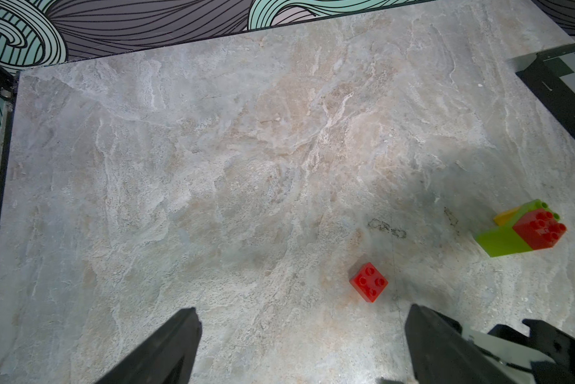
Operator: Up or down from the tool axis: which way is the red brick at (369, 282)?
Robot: Move down.
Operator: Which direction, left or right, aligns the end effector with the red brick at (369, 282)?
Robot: Right, judging by the image.
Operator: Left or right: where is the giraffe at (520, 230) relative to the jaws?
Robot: right
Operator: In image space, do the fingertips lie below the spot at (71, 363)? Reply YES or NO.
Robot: NO.
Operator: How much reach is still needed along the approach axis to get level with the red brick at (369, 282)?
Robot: Close to 0.130m.
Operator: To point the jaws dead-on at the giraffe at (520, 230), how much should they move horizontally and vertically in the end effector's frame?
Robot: You'd move 0.258m to the right and 0.065m down.
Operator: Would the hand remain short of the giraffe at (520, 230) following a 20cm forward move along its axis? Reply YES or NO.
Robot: NO
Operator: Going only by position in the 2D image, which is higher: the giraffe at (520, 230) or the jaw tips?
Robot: The giraffe at (520, 230) is higher in the 2D image.
